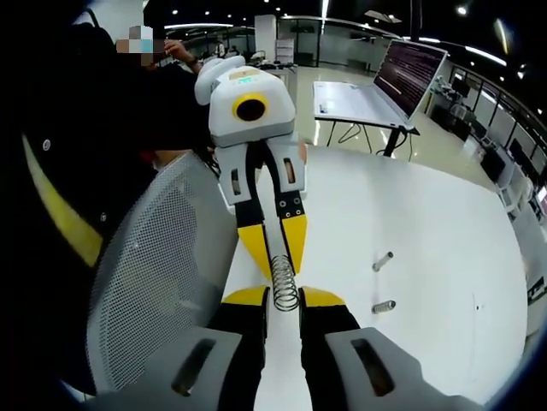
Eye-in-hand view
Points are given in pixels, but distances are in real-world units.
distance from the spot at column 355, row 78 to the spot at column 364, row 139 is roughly 347.9cm
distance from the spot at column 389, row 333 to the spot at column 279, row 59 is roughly 616.1cm
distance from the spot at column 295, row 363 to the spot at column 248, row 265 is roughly 18.6cm
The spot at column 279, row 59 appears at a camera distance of 411.5cm.
